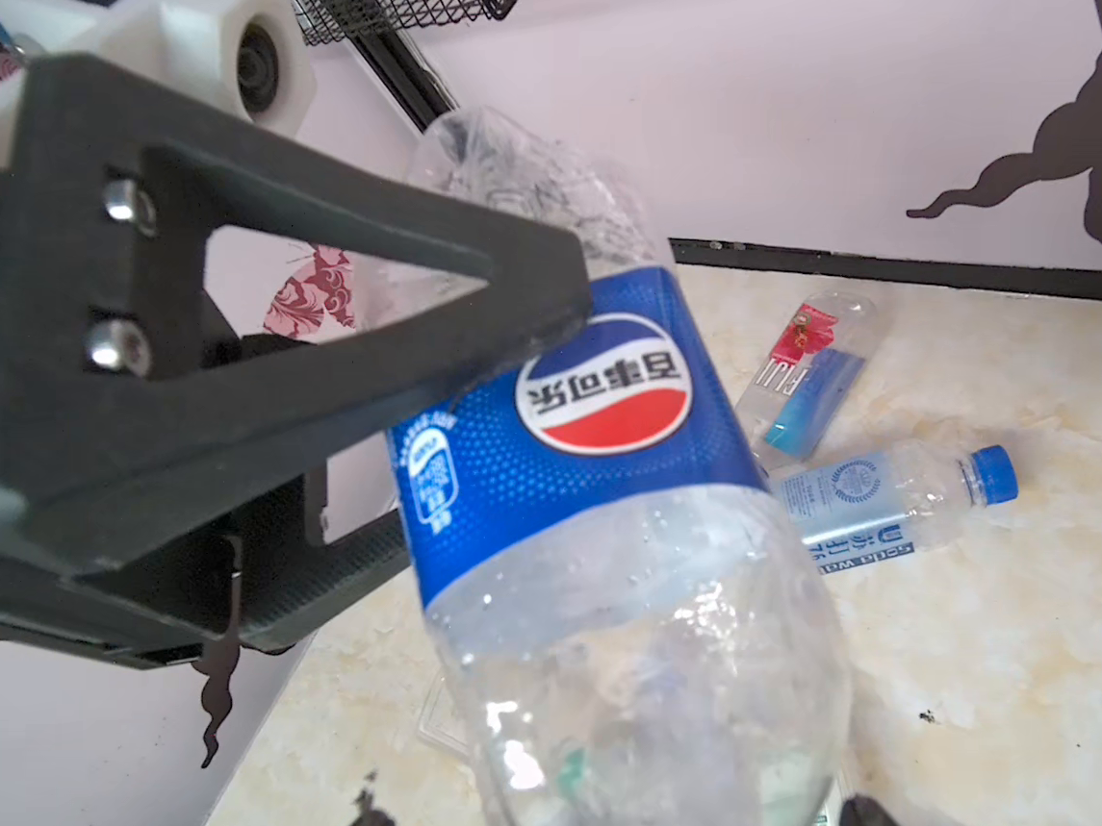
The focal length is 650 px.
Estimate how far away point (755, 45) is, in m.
0.469
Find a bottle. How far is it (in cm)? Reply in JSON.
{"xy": [875, 506], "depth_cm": 39.1}
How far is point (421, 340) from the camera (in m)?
0.090
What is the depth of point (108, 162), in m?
0.083
